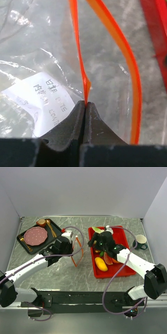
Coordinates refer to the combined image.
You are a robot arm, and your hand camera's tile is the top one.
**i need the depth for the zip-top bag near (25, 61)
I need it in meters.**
Estimated at 0.308 m.

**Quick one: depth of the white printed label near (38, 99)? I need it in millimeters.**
I'd estimate 307 mm.

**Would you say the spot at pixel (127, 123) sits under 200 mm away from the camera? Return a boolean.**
false

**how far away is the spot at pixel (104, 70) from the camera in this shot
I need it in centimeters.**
32.4 cm from the camera.

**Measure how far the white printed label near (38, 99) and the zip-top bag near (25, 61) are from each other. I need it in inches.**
roughly 2.4 in

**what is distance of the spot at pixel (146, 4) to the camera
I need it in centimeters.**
Maybe 31.2 cm.

